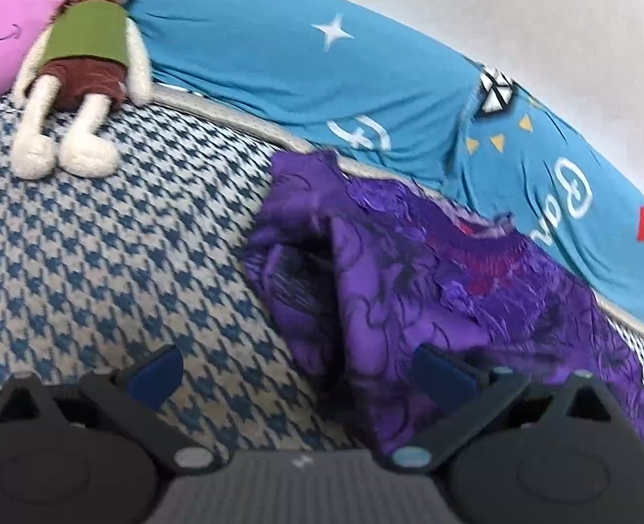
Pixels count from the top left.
**Question:** Compute the depth of point (135, 159) in camera coordinates. Answer in millimetres. Just the number.
**Answer:** 307

**Question:** Compute the depth of point (516, 142) in camera coordinates. Answer in millimetres. Just the number.
**Answer:** 390

**Question:** Compute the depth of point (559, 32) in camera coordinates. Answer in millimetres. Just the number.
**Answer:** 362

**Question:** Compute the depth of point (391, 178) in camera coordinates. Answer in millimetres. Just the number.
**Answer:** 412

